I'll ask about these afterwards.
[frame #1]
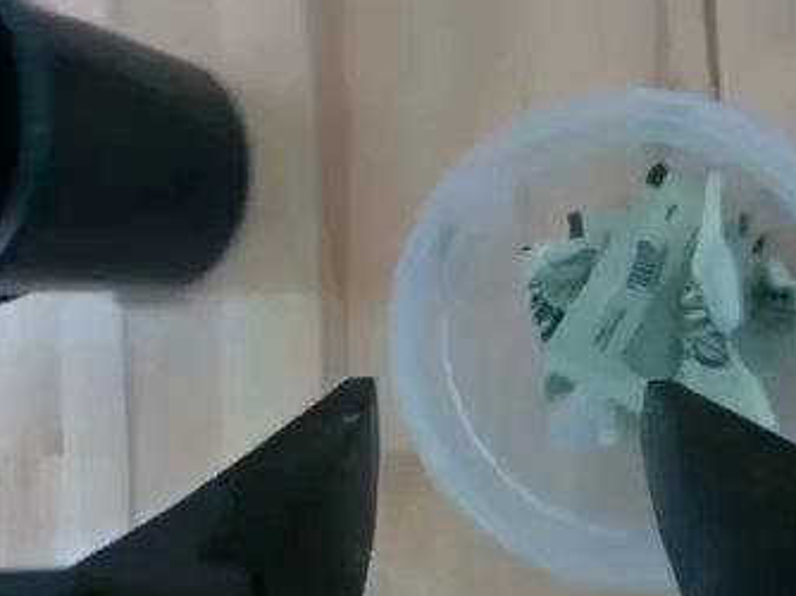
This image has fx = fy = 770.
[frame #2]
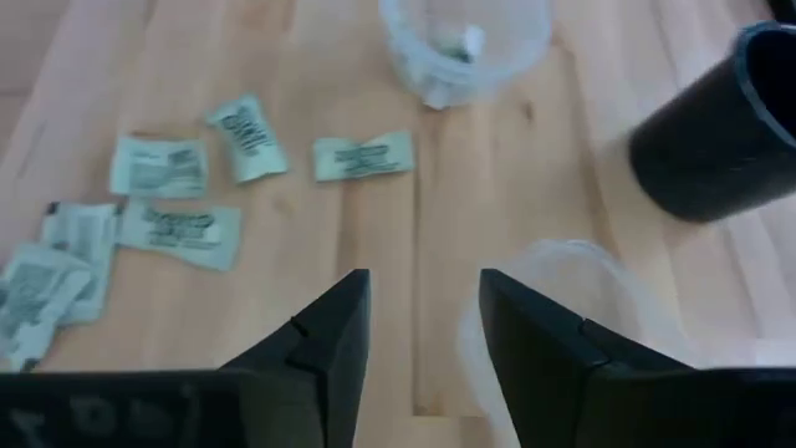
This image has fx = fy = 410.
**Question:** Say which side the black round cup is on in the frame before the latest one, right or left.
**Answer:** left

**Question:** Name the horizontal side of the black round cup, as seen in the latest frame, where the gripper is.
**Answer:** left

